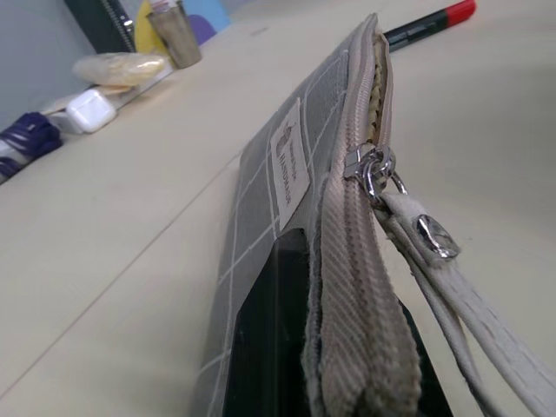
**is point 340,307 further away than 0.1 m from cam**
No.

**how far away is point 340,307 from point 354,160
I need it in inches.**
About 1.4 in.

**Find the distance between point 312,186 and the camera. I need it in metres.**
About 0.114 m.

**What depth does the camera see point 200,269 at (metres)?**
About 0.193 m.

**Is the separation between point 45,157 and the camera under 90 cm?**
Yes.

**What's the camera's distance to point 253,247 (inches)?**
About 6.0 in.

